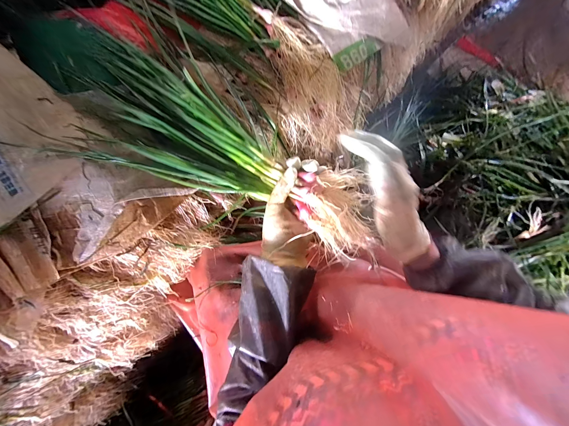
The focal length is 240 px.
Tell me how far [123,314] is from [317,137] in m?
0.473

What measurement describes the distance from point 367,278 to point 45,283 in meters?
0.432

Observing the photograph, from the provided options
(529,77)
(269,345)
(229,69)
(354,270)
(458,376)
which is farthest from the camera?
(529,77)

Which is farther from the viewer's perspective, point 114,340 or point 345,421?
point 114,340

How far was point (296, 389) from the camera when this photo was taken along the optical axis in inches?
7.76

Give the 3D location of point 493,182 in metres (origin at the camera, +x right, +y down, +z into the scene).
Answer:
(0.507, -0.074, 0.581)

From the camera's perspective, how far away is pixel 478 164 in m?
0.587

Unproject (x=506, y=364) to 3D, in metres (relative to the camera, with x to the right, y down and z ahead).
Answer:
(0.147, 0.100, 0.158)

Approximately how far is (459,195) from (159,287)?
2.312ft

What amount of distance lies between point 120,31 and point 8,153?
0.279 meters

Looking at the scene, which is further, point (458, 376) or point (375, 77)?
point (375, 77)

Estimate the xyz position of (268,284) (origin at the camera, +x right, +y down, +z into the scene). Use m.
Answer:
(-0.020, 0.090, 0.301)

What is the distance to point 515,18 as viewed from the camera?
3.199ft

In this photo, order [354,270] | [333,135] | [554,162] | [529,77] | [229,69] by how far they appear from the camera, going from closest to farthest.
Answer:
[354,270]
[229,69]
[333,135]
[554,162]
[529,77]

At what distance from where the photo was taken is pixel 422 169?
636 mm

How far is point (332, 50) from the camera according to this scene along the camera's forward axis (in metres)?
0.422

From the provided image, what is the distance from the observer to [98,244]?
330mm

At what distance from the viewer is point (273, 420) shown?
19.0 cm

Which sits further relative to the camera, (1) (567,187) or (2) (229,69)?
(1) (567,187)

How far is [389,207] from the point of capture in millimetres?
259

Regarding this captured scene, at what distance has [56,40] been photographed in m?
0.431

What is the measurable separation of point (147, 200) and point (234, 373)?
0.858 feet

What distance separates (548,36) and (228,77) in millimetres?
1398
